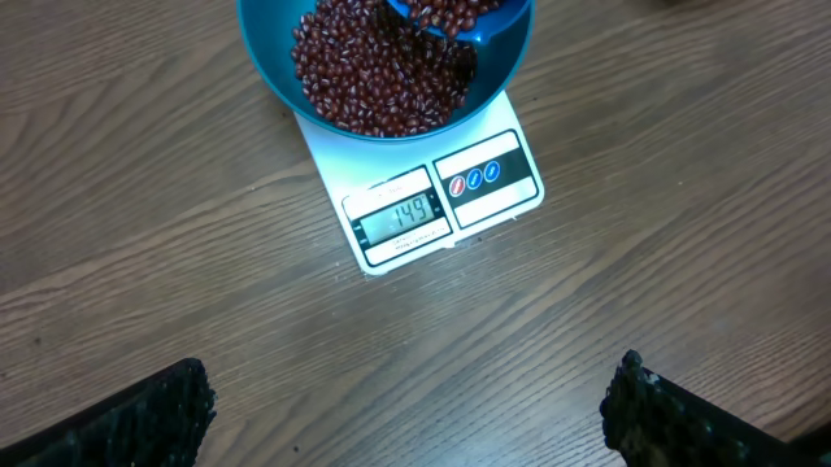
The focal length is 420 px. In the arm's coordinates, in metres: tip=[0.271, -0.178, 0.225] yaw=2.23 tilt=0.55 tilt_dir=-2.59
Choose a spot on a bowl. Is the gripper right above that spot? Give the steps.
Bowl: at (505, 59)
Where the gripper would land: (395, 304)
Error right in the image ≈ 0.065 m
Error up in the image ≈ 0.159 m
Image right, in the arm's axes = (cos(yaw), sin(yaw)) = (cos(2.23), sin(2.23)) = (-0.612, 0.790)
Image up, in the arm's axes = (-sin(yaw), cos(yaw)) = (-0.790, -0.612)
Move = error right * image right + error up * image up = 0.065 * (-0.612, 0.790) + 0.159 * (-0.790, -0.612) = (-0.165, -0.046) m
New position = tip + move = (0.271, -0.178) + (-0.165, -0.046) = (0.106, -0.224) m
Distance to move = sqrt((-0.165)^2 + (-0.046)^2) = 0.171 m
Lined up (within 0.02 m)? 0.171 >= 0.02, so no
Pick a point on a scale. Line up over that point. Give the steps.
Scale: at (500, 175)
Where the gripper would land: (395, 304)
Error right in the image ≈ 0.078 m
Error up in the image ≈ 0.099 m
Image right, in the arm's axes = (cos(yaw), sin(yaw)) = (cos(2.23), sin(2.23)) = (-0.612, 0.790)
Image up, in the arm's axes = (-sin(yaw), cos(yaw)) = (-0.790, -0.612)
Move = error right * image right + error up * image up = 0.078 * (-0.612, 0.790) + 0.099 * (-0.790, -0.612) = (-0.126, 0.001) m
New position = tip + move = (0.271, -0.178) + (-0.126, 0.001) = (0.145, -0.177) m
Distance to move = sqrt((-0.126)^2 + 0.001^2) = 0.126 m
Lined up before moving (within 0.02 m)? 0.126 >= 0.02, so no
